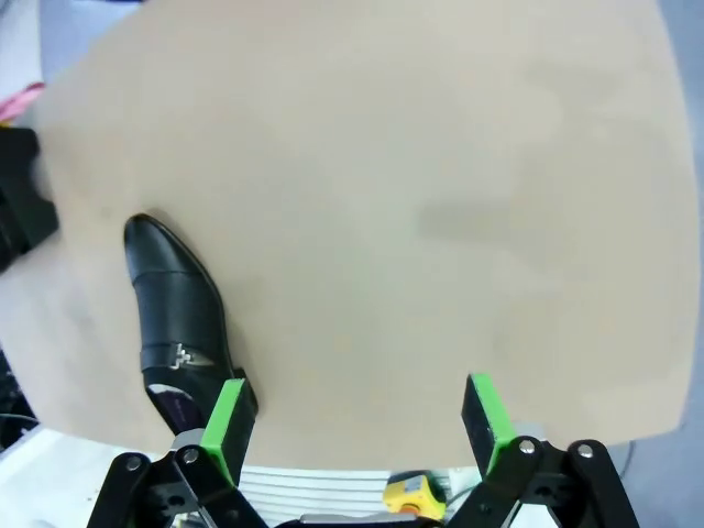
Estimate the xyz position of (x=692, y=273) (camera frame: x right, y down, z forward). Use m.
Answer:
(0.316, 0.001, 0.273)

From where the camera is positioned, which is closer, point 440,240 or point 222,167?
point 440,240

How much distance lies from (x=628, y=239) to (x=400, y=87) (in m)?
0.233

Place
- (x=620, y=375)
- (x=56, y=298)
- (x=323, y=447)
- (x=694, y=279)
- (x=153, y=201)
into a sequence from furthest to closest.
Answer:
(x=56, y=298) > (x=323, y=447) > (x=153, y=201) > (x=620, y=375) > (x=694, y=279)

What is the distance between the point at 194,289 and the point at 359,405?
0.210 m

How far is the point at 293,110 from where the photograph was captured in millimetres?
333

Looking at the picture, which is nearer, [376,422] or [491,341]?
[491,341]

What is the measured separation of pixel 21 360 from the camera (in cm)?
63.2

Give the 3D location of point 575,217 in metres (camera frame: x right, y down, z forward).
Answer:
(0.187, -0.046, 0.295)

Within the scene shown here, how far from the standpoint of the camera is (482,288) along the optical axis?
1.104 feet

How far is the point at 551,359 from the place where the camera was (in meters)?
0.338

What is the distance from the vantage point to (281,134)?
0.342 meters

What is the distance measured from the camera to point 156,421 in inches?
20.70

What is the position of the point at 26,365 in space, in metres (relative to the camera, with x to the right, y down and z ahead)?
(-0.684, 0.197, 0.630)

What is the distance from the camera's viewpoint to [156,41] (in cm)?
34.4

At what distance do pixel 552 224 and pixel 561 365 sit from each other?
0.136 metres

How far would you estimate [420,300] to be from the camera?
1.166ft

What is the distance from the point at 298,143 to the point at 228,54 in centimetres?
11.7

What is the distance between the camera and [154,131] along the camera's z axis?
377 millimetres

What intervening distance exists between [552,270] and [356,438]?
0.905ft

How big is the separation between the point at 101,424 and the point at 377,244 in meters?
0.605

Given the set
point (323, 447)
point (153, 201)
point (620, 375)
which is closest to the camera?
point (620, 375)

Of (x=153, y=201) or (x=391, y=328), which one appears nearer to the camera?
(x=391, y=328)
